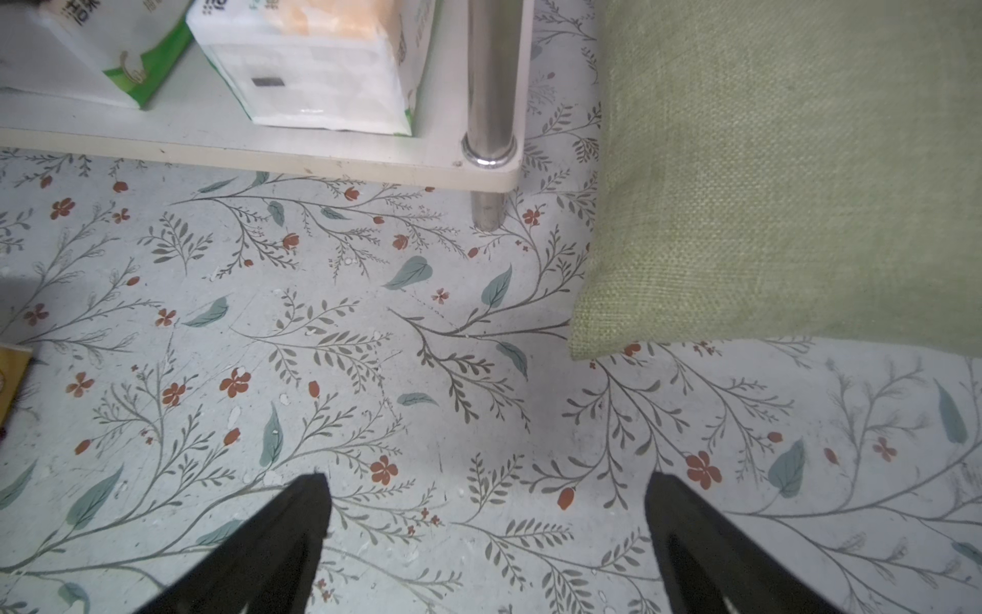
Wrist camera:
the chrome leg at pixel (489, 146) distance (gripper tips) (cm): 15.5
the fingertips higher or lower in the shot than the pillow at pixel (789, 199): lower
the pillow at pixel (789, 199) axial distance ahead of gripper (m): 0.074
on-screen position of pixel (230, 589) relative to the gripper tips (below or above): below
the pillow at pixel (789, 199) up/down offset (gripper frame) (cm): up: 6.1
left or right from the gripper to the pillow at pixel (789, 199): right
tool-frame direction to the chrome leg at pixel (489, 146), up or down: up
